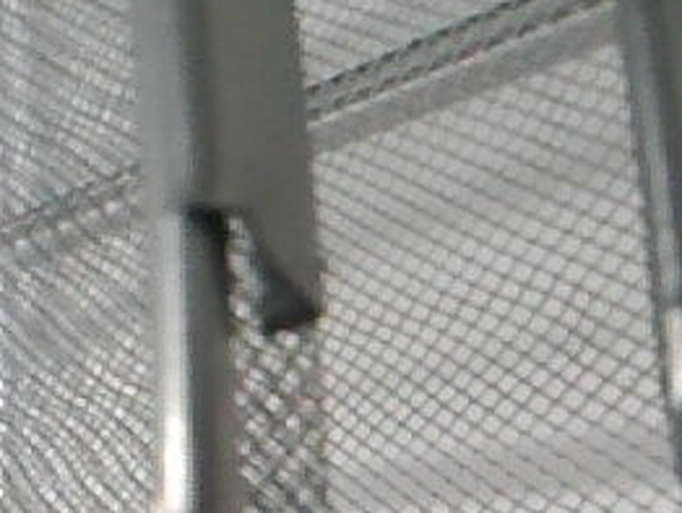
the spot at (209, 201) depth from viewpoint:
8.4 cm
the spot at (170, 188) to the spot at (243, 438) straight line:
2.0 cm
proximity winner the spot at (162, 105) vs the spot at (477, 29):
the spot at (162, 105)
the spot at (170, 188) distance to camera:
8.4 cm
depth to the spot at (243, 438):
9.3 cm
